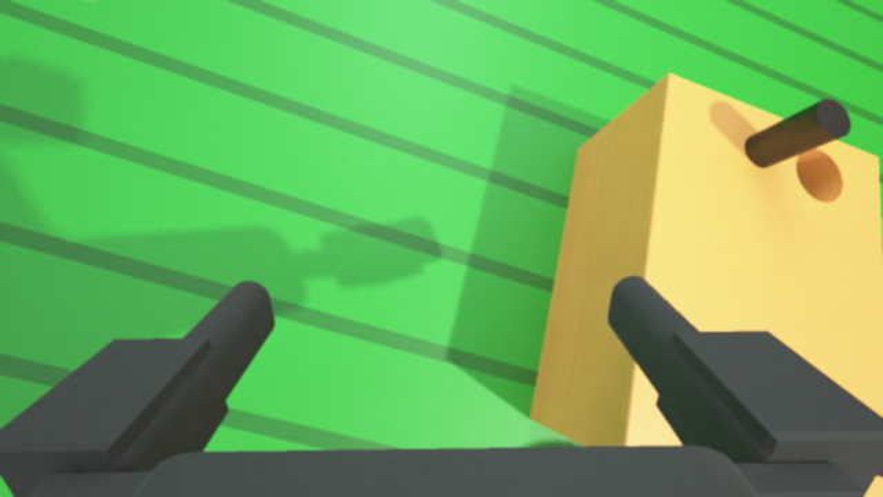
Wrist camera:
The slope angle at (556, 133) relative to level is 0°.
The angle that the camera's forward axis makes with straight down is 17°.
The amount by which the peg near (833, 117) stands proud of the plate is 27 millimetres.
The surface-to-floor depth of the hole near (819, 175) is 13 millimetres.
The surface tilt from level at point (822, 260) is 0°.
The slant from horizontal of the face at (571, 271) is 90°.
